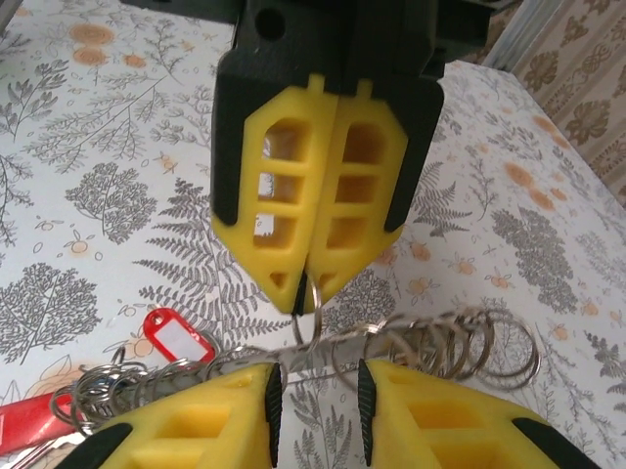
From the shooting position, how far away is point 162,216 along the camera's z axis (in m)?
0.276

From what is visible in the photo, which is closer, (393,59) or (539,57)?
(393,59)

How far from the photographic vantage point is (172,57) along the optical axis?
1.309ft

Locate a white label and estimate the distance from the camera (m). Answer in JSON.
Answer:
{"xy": [179, 342], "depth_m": 0.224}

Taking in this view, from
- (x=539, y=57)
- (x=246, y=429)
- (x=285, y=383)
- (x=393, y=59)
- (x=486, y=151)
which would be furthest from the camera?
(x=539, y=57)

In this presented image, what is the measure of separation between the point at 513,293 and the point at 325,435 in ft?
0.700

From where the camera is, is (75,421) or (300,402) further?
(300,402)

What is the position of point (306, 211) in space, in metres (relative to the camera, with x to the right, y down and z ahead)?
(-0.002, -0.006, 0.095)

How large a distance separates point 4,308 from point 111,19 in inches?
13.54

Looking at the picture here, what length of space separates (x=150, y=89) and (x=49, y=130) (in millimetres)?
99

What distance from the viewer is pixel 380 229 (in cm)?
10.4

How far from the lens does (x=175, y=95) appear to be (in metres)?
0.362

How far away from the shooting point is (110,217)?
26.2 centimetres

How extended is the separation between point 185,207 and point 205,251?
0.139ft

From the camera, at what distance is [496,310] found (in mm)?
314

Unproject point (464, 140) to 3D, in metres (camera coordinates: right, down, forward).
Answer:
(0.184, -0.117, 0.473)

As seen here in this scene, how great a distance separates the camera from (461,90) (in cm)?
56.5

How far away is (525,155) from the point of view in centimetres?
49.8
